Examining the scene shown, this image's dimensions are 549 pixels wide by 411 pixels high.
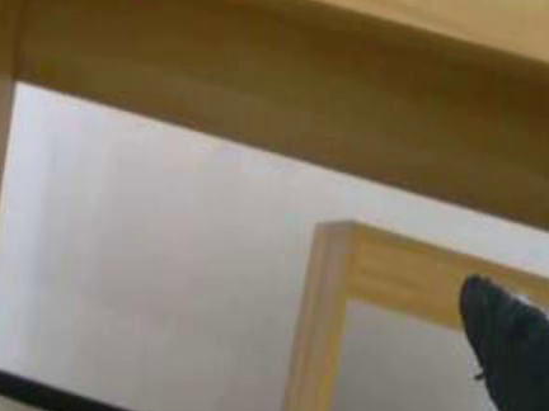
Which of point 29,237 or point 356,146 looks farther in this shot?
point 29,237

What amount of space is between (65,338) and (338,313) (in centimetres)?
76.2

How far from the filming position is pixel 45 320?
144.2 centimetres

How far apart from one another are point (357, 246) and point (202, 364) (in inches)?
23.58

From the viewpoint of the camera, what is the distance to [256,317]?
1508 mm

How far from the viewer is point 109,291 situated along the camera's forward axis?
1.47 metres

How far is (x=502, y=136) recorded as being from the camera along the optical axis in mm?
1250

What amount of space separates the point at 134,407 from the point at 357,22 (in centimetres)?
87.7

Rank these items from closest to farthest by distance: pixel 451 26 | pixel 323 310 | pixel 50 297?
1. pixel 451 26
2. pixel 323 310
3. pixel 50 297

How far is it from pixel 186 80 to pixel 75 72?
21.9cm

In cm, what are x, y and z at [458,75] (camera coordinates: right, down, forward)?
(32.9, -17.5, 123.9)

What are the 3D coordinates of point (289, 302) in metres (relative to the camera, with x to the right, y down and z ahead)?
(0.029, 0.182, 1.520)

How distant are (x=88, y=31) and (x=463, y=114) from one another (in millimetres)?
721

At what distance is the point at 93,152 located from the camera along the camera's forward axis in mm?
1481

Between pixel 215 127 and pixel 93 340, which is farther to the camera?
pixel 93 340

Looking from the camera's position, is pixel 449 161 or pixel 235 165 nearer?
pixel 449 161

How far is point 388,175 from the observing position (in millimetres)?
1231

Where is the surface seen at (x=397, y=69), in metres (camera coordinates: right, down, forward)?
(0.219, -0.186, 1.230)

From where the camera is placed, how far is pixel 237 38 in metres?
1.20

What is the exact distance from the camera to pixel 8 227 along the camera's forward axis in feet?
4.74

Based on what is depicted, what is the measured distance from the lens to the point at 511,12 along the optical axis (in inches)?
35.98

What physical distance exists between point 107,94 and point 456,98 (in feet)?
2.17

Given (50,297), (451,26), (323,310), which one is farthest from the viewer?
(50,297)
